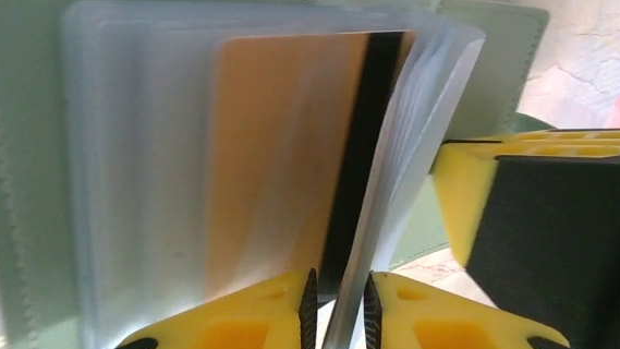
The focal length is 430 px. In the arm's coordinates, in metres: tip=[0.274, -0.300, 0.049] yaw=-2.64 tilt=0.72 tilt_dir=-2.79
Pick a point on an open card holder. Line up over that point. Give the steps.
Open card holder: at (28, 141)
Where the gripper would land: (272, 226)
Error right in the image ~ -0.040 m
Error up in the image ~ 0.041 m
Image right, in the arm's axes = (cos(yaw), sin(yaw)) = (cos(-2.64), sin(-2.64)) = (-0.877, -0.481)
Image up, in the arm's axes = (-sin(yaw), cos(yaw)) = (0.481, -0.877)
Move = error right * image right + error up * image up = -0.040 * (-0.877, -0.481) + 0.041 * (0.481, -0.877) = (0.055, -0.017) m
Target = tip + move = (0.274, -0.300) + (0.055, -0.017) = (0.329, -0.317) m
Distance to move = sqrt(0.055**2 + (-0.017)**2) = 0.058 m
Already lined up (within 0.02 m)? 0.058 >= 0.02, so no
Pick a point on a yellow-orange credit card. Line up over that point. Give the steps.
Yellow-orange credit card: at (279, 163)
Where the gripper would land: (272, 226)
Error right in the image ~ 0.004 m
Error up in the image ~ 0.018 m
Image right, in the arm's axes = (cos(yaw), sin(yaw)) = (cos(-2.64), sin(-2.64)) = (-0.877, -0.481)
Image up, in the arm's axes = (-sin(yaw), cos(yaw)) = (0.481, -0.877)
Move = error right * image right + error up * image up = 0.004 * (-0.877, -0.481) + 0.018 * (0.481, -0.877) = (0.005, -0.018) m
Target = tip + move = (0.274, -0.300) + (0.005, -0.018) = (0.279, -0.318) m
Distance to move = sqrt(0.005**2 + (-0.018)**2) = 0.019 m
Already lined up (within 0.02 m)? 0.019 < 0.02, so yes
